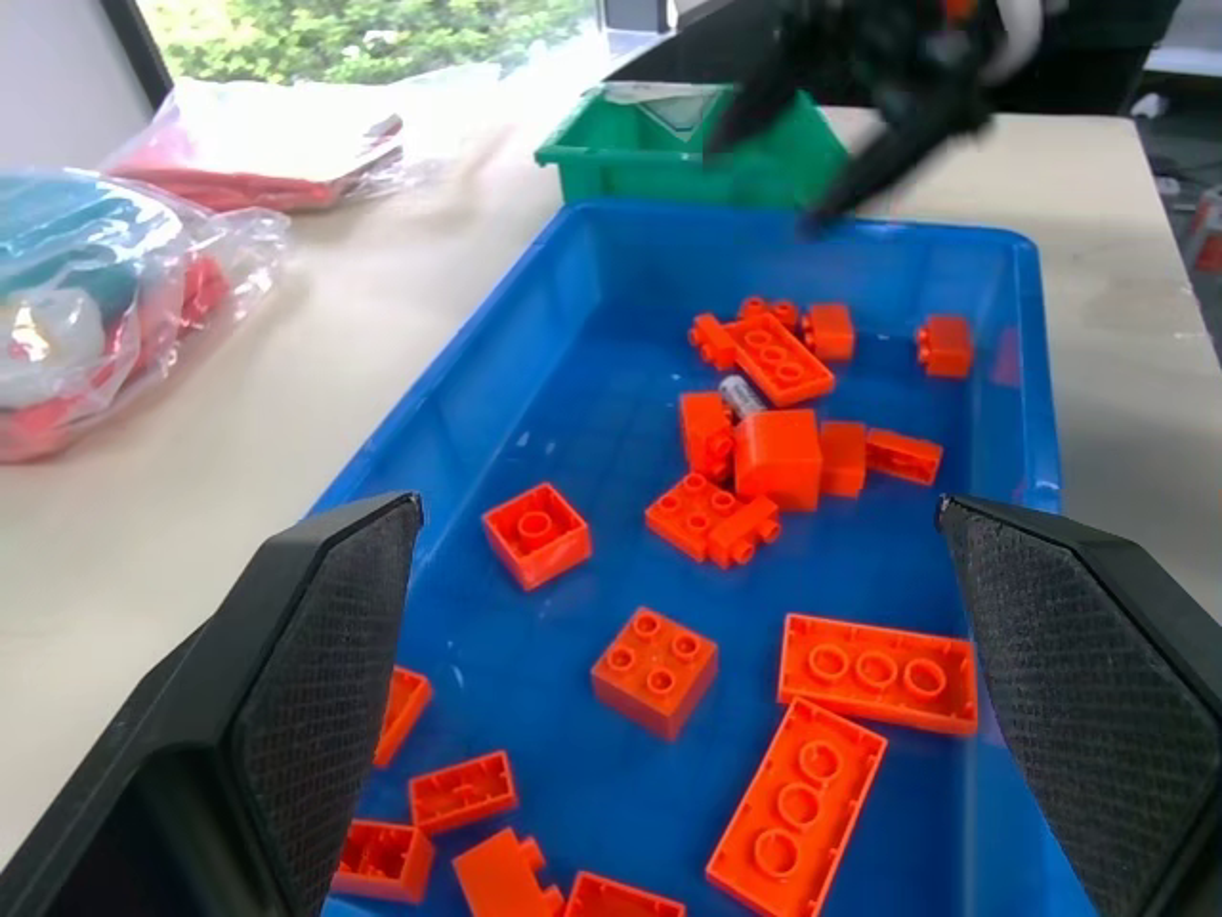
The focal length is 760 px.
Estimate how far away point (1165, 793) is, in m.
0.06
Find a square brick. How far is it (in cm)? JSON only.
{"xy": [778, 457], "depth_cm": 28.0}
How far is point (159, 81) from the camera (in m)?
0.79
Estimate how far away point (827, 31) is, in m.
0.28
